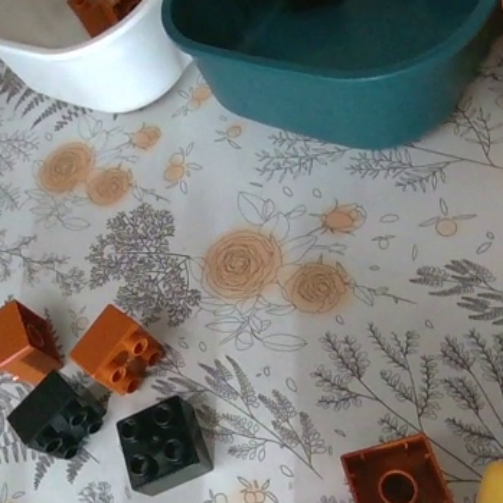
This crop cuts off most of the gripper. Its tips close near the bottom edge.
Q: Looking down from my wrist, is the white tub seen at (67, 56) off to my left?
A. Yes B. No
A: A. Yes
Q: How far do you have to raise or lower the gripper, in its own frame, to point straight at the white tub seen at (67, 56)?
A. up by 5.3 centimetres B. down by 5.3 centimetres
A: A. up by 5.3 centimetres
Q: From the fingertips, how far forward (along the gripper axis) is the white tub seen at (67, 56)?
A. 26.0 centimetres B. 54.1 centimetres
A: A. 26.0 centimetres
